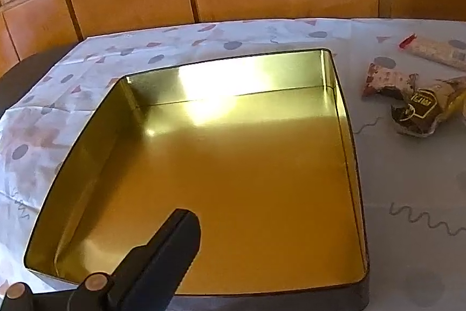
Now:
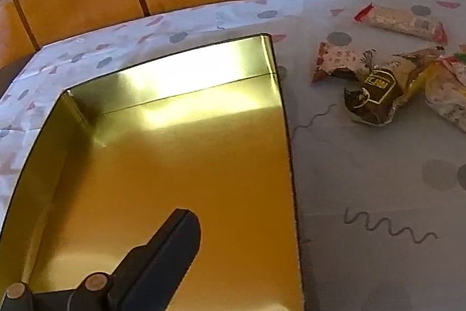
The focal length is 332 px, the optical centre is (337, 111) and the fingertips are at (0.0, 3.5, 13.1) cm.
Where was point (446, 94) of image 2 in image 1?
out of view
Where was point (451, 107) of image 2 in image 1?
out of view
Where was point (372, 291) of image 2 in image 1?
[410, 273]
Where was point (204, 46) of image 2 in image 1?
[263, 54]
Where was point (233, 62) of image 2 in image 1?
[291, 72]
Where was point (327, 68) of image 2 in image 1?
[377, 85]
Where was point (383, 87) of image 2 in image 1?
[426, 105]
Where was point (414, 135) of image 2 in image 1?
[451, 149]
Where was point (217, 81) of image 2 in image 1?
[274, 87]
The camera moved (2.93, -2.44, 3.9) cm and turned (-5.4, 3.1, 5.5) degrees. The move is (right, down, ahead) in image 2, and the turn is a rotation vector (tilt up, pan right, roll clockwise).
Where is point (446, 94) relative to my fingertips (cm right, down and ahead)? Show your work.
In image 1: out of view, so can't triangulate
Depth ≈ 27.6 cm
Right of the camera ≈ 9.4 cm
Down from the camera ≈ -1.5 cm
Offset = (right, down, depth) - fingertips = (9.4, -1.5, 27.6) - (0.0, 3.5, 13.1) = (9.4, -5.0, 14.5) cm
If I closed now, would that point be between the fingertips? no
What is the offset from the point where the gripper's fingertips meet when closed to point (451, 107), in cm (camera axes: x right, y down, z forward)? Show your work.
In image 1: out of view, so can't triangulate
Depth ≈ 28.4 cm
Right of the camera ≈ 10.2 cm
Down from the camera ≈ -0.4 cm
Offset = (right, down, depth) - fingertips = (10.2, -0.4, 28.4) - (0.0, 3.5, 13.1) = (10.2, -3.9, 15.3) cm
If I closed now, would that point be between the fingertips? no
